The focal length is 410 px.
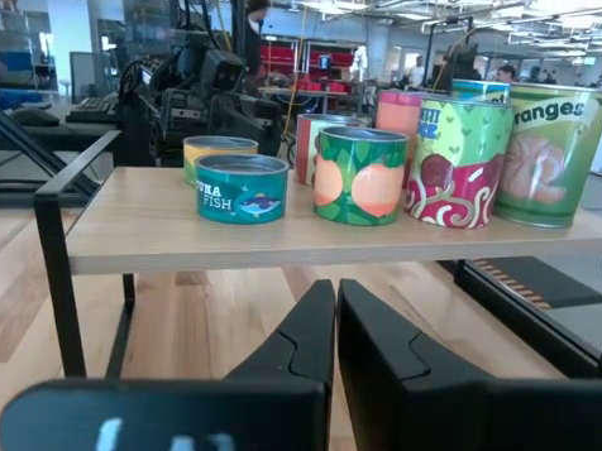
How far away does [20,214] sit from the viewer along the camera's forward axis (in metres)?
0.608

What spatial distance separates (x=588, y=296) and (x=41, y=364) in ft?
9.656

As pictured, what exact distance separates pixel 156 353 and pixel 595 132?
383 millimetres

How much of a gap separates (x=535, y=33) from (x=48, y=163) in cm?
462.5

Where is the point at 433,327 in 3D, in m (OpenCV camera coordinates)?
(0.137, 0.107, 0.428)

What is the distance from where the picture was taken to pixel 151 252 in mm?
230

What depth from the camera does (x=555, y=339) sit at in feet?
1.335

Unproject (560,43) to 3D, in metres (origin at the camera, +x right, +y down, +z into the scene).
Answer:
(2.576, -1.807, 4.087)

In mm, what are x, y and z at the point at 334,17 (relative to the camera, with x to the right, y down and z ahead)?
(321, -2027, 3980)

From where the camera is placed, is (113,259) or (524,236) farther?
(524,236)

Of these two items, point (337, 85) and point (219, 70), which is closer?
point (219, 70)

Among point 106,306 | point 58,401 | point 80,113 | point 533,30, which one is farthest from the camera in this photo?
point 533,30

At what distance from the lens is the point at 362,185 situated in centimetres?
28.0

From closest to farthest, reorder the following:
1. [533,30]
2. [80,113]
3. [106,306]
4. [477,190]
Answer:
[477,190] < [106,306] < [80,113] < [533,30]

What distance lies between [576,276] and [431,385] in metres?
3.268

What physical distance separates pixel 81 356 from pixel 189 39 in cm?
48.3

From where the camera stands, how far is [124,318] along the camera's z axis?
38.7cm

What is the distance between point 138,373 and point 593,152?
1.275ft

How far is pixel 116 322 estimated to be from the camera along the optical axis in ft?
1.253

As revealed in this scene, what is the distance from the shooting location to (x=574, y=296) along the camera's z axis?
8.122ft

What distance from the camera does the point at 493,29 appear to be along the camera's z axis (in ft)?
12.908

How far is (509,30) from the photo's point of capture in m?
3.952

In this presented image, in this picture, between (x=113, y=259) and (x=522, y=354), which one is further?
(x=522, y=354)
